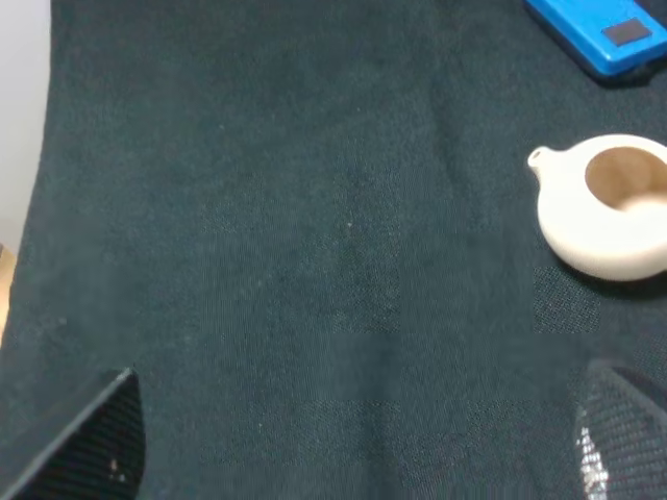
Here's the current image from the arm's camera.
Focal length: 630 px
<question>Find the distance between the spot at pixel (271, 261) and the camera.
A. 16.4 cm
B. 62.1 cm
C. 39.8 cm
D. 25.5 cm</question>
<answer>C</answer>
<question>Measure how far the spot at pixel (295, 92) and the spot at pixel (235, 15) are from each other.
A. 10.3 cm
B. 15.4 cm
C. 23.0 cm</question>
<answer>A</answer>
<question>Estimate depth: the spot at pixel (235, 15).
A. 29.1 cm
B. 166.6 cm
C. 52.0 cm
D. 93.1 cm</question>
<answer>C</answer>
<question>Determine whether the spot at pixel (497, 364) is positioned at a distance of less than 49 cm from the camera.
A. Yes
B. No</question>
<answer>A</answer>
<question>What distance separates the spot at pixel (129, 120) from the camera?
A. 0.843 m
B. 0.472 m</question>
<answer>B</answer>
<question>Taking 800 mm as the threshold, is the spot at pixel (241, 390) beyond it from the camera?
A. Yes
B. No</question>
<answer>B</answer>
